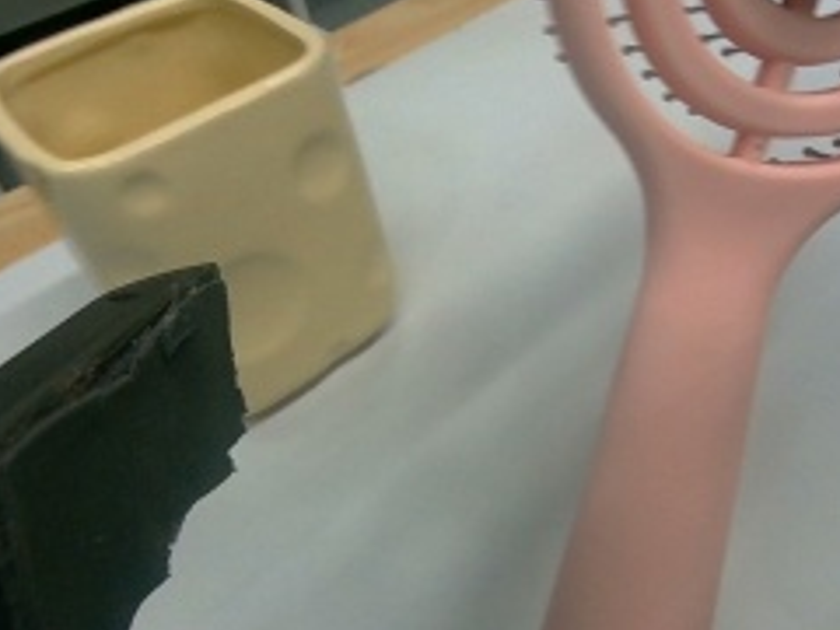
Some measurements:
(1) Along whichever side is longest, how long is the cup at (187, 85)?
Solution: Around 13.1 centimetres
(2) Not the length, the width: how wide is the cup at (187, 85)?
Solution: Around 8.1 centimetres
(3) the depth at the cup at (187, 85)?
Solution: Around 25.8 centimetres
